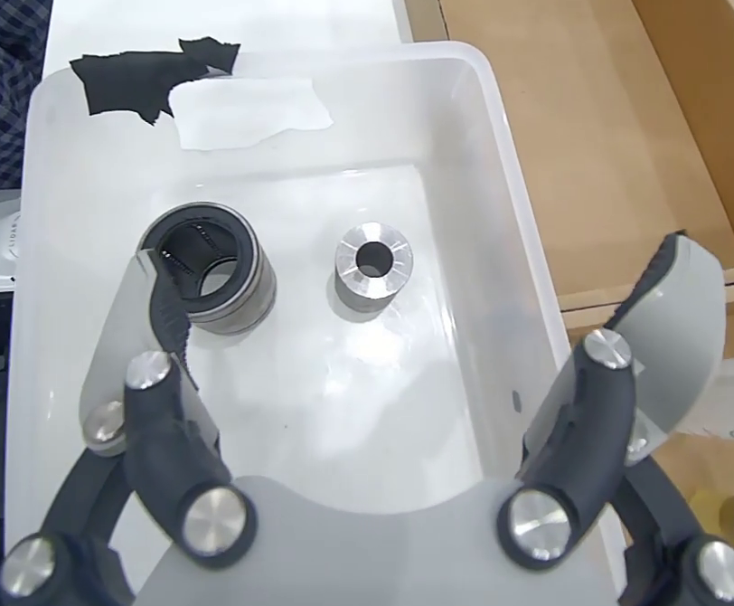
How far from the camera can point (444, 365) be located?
25.7 centimetres

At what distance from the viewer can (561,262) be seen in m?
0.269

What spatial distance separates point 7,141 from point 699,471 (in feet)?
2.228

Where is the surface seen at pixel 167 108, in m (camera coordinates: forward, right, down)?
(0.192, -0.094, -0.089)

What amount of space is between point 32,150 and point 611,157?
1.089 feet

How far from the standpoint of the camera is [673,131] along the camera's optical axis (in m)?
0.291

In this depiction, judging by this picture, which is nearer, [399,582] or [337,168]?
[399,582]

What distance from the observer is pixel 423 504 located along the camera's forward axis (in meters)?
0.244

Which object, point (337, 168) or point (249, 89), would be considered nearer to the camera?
point (249, 89)

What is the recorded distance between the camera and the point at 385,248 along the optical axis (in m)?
0.213

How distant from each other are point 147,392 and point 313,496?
0.177 metres

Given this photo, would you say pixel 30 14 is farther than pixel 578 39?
Yes

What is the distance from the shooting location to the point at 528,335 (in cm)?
17.9

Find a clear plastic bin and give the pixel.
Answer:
(503, 128)

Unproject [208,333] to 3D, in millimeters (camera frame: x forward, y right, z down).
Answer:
(251, -89, 16)

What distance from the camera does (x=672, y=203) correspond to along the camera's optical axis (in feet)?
0.920

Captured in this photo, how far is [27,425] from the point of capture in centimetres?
16.0

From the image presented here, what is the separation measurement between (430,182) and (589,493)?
0.225 meters

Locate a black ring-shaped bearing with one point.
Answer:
(207, 278)

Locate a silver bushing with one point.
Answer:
(372, 262)
